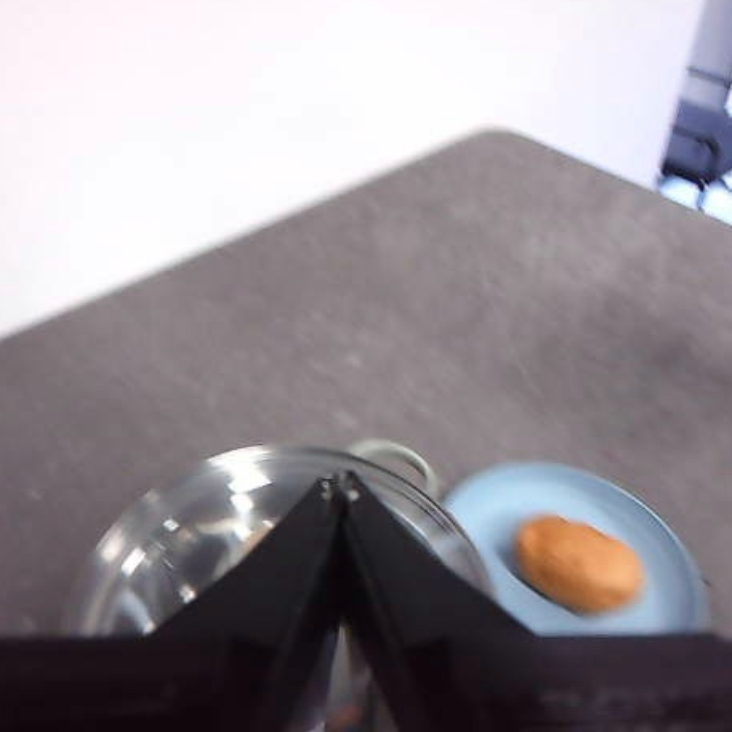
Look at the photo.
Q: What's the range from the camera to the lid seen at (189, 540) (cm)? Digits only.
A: 47.9
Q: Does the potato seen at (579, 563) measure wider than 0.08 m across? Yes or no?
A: no
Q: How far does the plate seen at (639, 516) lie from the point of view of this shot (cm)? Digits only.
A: 60.3
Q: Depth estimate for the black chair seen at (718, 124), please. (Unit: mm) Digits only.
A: 2015
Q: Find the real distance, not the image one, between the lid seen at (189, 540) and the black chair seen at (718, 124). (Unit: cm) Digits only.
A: 205.6
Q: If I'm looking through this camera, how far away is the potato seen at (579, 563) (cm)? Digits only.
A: 52.8
